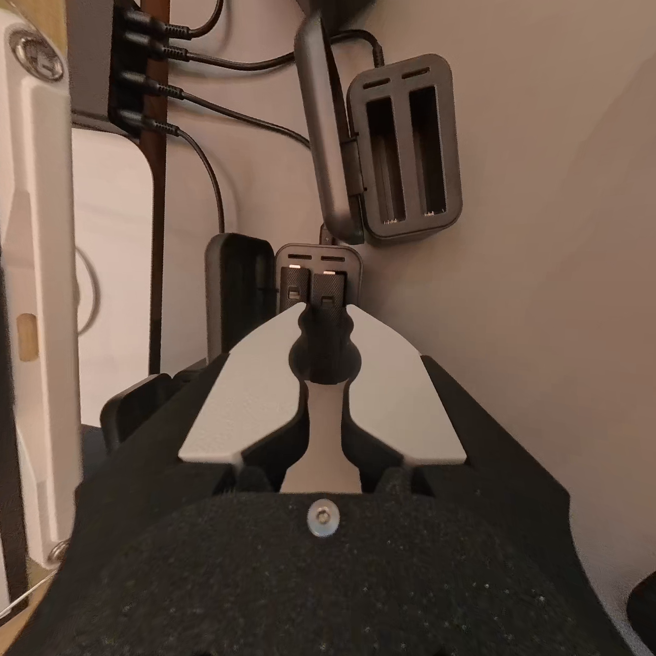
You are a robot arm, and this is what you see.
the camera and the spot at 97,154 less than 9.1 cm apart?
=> No.
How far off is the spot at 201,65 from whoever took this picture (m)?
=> 0.177 m.
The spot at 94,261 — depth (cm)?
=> 20.6 cm.
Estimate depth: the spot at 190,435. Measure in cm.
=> 6.7 cm.
